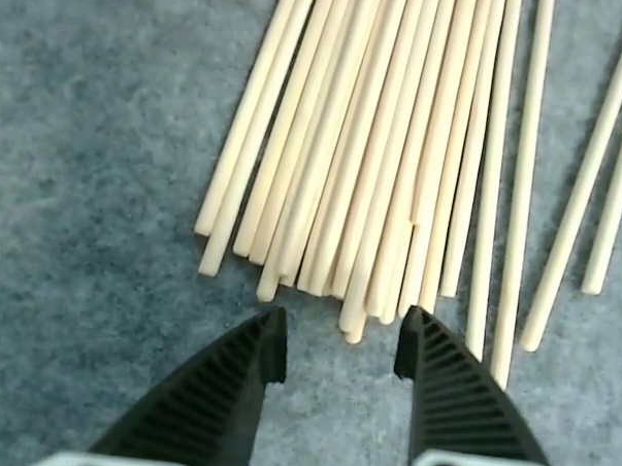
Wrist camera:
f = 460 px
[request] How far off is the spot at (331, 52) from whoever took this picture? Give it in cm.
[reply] ~18.6 cm.
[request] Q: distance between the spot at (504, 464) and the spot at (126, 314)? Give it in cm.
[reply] ~12.1 cm.
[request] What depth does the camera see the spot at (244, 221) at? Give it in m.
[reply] ~0.161 m.
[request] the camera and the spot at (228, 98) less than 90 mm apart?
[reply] No.
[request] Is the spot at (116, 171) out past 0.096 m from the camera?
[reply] Yes.
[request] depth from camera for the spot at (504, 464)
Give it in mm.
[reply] ~73 mm.
